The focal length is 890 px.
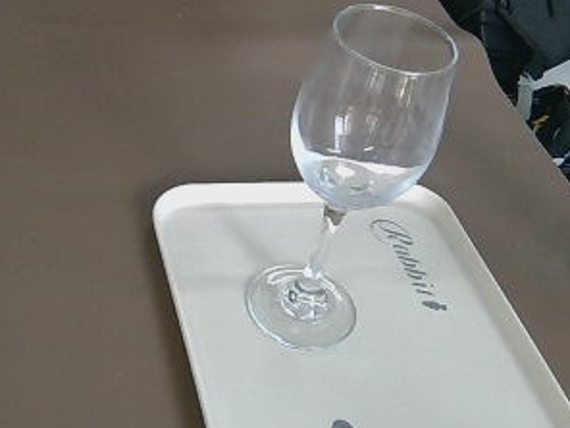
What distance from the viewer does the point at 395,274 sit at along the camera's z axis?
609mm

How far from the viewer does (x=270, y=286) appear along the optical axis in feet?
1.871

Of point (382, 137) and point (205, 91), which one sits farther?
point (205, 91)

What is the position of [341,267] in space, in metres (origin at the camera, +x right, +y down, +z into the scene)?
(0.038, 0.036, 0.603)

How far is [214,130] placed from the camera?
2.253 feet

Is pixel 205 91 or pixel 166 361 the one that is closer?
pixel 166 361

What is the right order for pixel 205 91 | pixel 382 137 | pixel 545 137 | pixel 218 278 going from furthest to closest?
pixel 545 137, pixel 205 91, pixel 218 278, pixel 382 137

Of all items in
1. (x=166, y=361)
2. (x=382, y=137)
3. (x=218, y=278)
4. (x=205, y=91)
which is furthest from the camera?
(x=205, y=91)

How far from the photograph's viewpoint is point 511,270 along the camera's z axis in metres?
0.638

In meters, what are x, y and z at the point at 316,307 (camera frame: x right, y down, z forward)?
(0.020, 0.059, 0.563)

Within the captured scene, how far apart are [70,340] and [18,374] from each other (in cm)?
3.7

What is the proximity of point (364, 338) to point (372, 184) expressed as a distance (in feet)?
0.454

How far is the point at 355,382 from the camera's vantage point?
0.531 m

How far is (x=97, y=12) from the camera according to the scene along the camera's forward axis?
2.546ft

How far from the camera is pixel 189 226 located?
0.597 m

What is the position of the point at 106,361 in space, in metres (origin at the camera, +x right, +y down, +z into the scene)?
(-0.101, 0.083, 0.501)

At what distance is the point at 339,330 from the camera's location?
1.822 ft

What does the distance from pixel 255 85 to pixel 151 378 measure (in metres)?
0.320

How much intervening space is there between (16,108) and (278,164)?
199mm

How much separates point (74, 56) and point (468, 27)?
44.0 cm

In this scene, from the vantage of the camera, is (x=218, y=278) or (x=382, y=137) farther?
(x=218, y=278)

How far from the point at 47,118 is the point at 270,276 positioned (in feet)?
0.698

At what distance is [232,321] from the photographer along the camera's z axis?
1.787 feet
